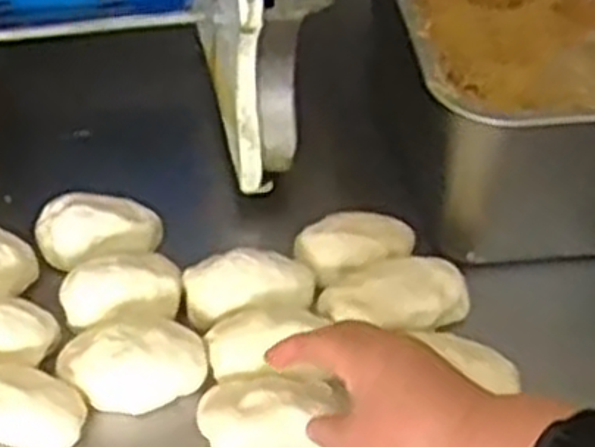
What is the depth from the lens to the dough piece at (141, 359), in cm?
68.2
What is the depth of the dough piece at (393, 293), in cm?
71.6
